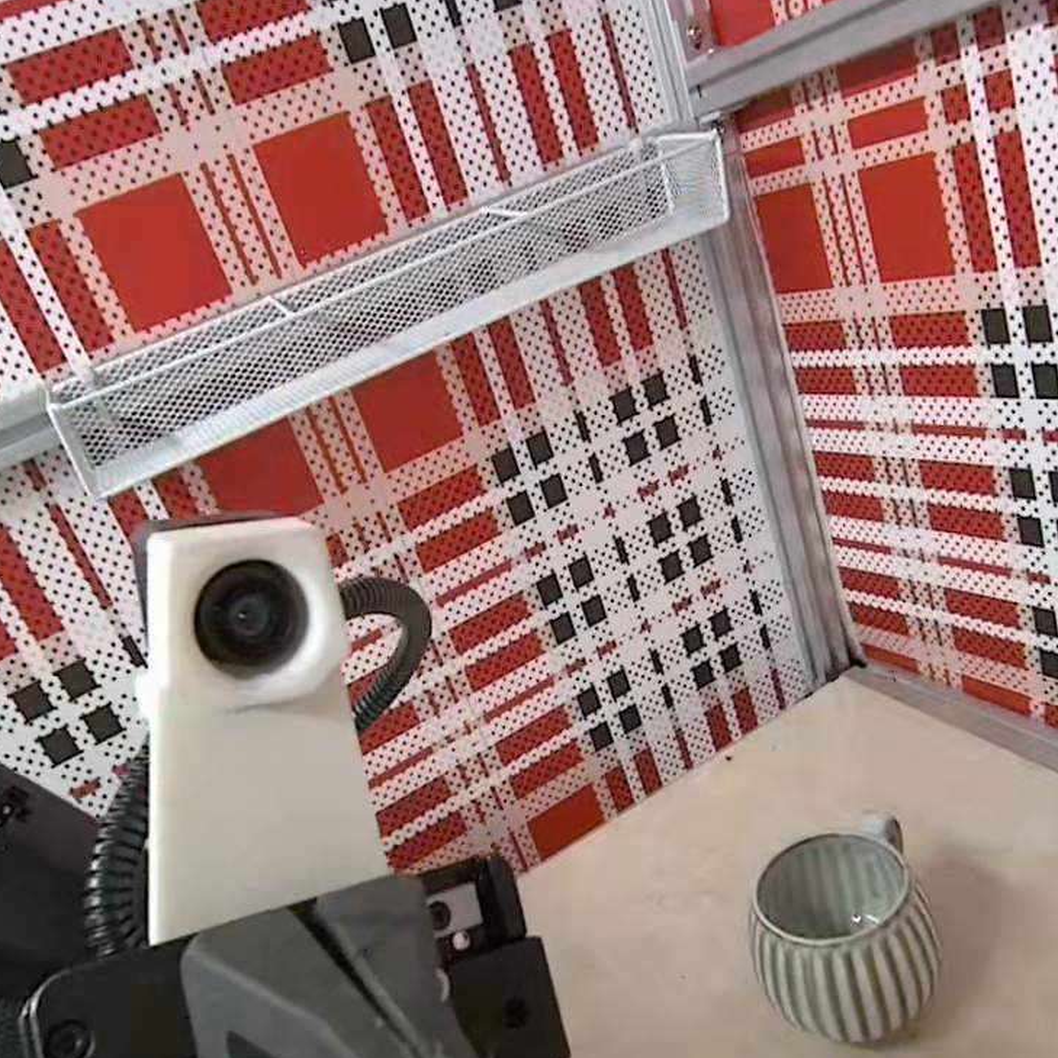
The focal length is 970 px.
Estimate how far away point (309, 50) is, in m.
0.628
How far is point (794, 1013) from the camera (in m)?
0.525
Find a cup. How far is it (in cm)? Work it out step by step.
Location: (843, 957)
Opposite edges: (753, 970), (927, 910)
Apparent size = √((927 - 753)² + (970 - 910)²) = 184 px
True size ≈ 9.6 cm
Distance from the camera = focal length · true size / apparent size = 970 · 9.6 / 184 = 50.6 cm
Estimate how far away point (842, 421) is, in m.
0.782
